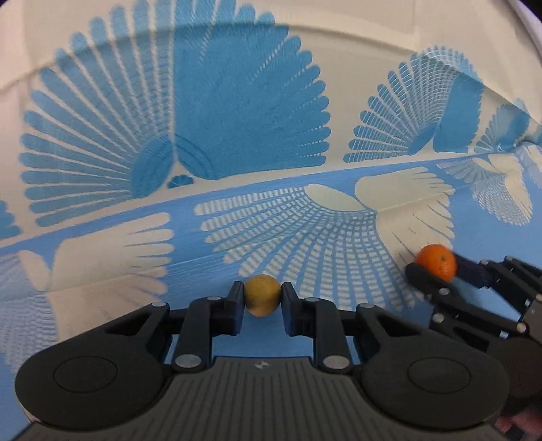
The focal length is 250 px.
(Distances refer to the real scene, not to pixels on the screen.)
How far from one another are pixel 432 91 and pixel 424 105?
0.021 m

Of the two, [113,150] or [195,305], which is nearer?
[195,305]

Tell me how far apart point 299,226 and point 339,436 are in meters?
0.182

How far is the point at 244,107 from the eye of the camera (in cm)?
17.1

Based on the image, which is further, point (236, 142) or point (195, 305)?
point (236, 142)

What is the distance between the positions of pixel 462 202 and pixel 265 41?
278 mm

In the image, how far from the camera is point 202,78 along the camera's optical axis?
146mm

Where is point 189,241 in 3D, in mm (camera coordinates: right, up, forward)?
(-60, -12, 197)

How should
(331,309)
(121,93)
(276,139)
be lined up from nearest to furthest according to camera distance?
1. (331,309)
2. (121,93)
3. (276,139)

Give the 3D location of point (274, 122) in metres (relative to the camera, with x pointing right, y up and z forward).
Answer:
(0.009, 0.082, 0.188)

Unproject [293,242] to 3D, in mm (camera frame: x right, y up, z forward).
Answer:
(24, -13, 203)

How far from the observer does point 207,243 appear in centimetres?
19.7

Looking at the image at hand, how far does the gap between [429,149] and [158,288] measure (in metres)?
0.347

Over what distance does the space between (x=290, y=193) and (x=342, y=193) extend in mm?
52

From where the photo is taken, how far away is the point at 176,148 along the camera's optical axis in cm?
17.5

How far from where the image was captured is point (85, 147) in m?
0.143

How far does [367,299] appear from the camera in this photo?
0.585 feet

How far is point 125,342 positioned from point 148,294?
0.123 m

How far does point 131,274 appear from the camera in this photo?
179 mm

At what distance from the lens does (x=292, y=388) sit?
0.165 ft

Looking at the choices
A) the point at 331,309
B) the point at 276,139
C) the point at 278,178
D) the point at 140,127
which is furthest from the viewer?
the point at 278,178

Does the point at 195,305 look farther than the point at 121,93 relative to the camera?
No

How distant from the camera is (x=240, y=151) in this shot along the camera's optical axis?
0.197m
